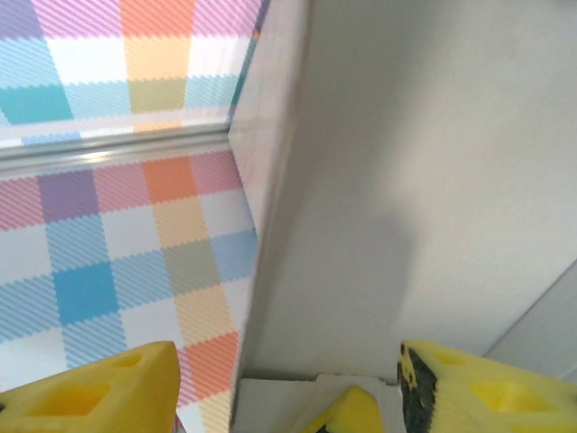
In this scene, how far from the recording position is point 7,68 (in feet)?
1.534

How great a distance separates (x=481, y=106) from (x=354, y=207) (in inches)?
1.92

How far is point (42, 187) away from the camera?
2.093 feet

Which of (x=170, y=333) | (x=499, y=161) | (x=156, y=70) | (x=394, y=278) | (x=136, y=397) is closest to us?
(x=136, y=397)

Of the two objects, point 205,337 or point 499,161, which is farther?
point 205,337

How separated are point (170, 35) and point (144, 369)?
0.518 meters

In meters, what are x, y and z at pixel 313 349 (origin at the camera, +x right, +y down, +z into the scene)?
(0.012, 0.064, 0.180)

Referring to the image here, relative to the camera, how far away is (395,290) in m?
0.160

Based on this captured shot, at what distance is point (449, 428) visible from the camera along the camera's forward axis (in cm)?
6.6

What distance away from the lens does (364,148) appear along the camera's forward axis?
0.386 feet

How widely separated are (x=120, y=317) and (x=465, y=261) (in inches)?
23.46

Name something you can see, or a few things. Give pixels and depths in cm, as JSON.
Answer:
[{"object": "paper box", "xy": [410, 178], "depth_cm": 12.6}, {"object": "plaid wall", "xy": [102, 226], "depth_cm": 64.9}]

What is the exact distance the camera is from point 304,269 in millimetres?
147

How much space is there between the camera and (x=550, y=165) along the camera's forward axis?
127 millimetres

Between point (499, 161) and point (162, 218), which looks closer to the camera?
point (499, 161)

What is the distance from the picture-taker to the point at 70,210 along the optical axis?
641mm

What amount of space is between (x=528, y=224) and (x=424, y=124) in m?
0.064

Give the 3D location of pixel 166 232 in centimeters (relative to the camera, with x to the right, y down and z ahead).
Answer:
(-22.2, 2.9, 68.1)
